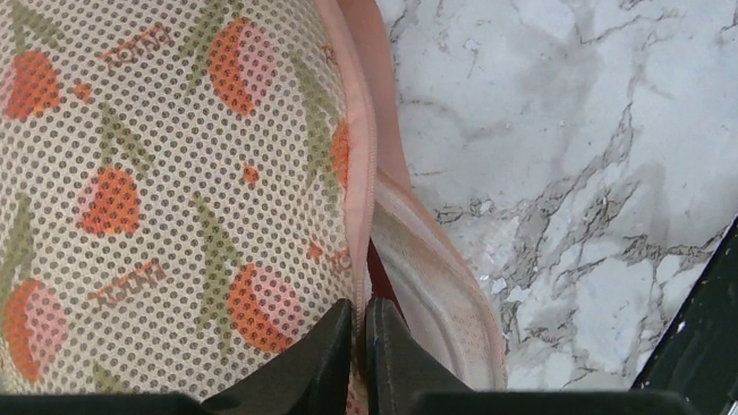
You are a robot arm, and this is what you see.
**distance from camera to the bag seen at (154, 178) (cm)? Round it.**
Approx. 15 cm

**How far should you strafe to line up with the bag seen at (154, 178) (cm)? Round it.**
Left: 6 cm

